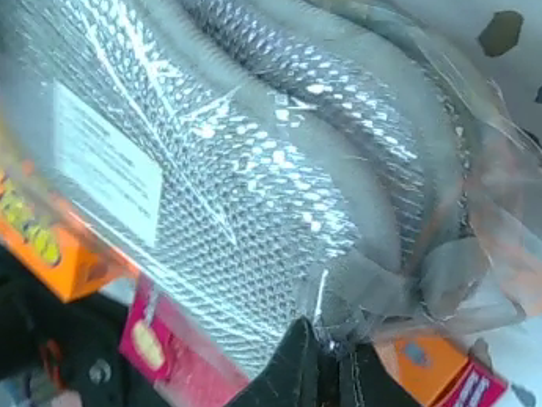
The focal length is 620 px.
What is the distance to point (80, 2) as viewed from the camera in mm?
170

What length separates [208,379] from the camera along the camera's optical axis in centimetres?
27.7

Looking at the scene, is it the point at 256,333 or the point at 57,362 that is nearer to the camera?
the point at 256,333

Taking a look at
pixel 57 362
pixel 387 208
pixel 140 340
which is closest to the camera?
pixel 387 208

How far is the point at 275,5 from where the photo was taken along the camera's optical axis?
5.79 inches

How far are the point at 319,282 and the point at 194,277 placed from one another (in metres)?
0.045

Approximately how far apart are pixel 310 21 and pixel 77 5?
0.216 ft

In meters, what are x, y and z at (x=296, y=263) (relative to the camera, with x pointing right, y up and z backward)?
(0.006, -0.014, -0.139)

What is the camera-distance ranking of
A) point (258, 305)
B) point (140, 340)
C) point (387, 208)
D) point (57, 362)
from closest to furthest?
point (387, 208) < point (258, 305) < point (140, 340) < point (57, 362)

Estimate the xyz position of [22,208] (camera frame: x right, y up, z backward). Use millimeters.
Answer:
(-122, -3, -319)

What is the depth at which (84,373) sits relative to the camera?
1.321 feet

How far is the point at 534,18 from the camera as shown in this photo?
0.626ft

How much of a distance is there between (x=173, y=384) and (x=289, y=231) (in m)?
0.180

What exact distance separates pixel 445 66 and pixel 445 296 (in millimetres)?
53

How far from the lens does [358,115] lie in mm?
132

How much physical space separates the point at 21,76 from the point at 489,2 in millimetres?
146

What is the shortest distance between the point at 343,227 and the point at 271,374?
3.8 centimetres

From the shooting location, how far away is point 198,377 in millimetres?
281

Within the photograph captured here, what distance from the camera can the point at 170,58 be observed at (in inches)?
6.10

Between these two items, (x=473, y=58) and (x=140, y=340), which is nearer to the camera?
(x=473, y=58)

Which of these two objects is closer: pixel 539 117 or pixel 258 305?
pixel 258 305

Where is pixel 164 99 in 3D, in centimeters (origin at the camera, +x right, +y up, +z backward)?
(-2.6, 2.5, -15.8)

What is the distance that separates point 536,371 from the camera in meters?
0.222
